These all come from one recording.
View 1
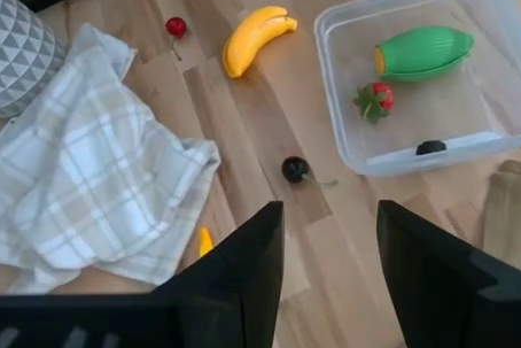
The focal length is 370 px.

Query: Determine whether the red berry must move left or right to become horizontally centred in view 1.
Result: right
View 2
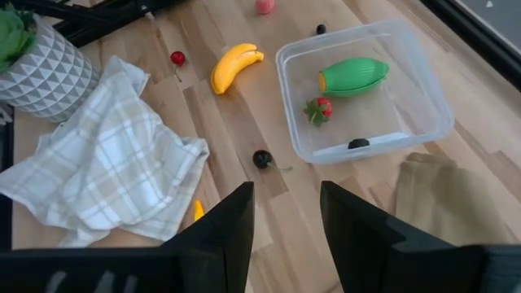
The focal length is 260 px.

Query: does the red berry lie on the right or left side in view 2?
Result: left
